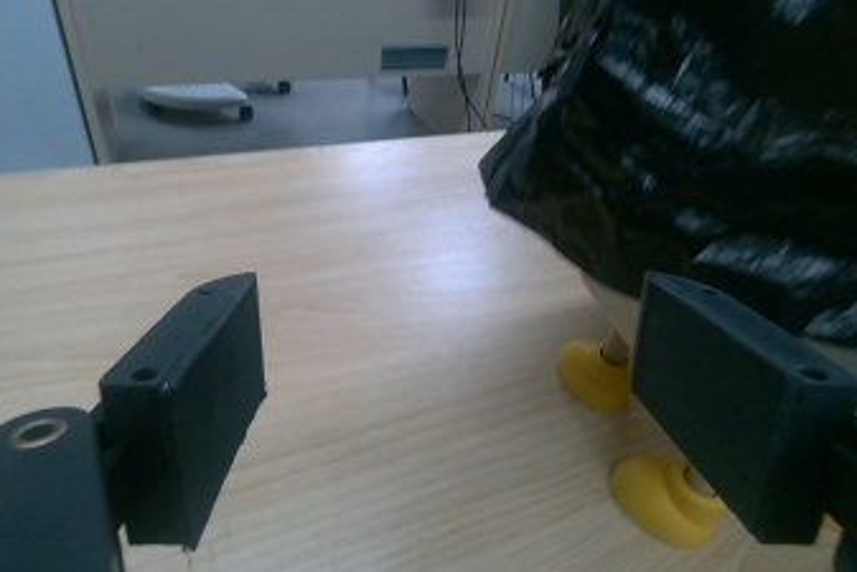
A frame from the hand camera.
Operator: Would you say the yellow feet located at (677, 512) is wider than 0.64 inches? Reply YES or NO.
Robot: YES.
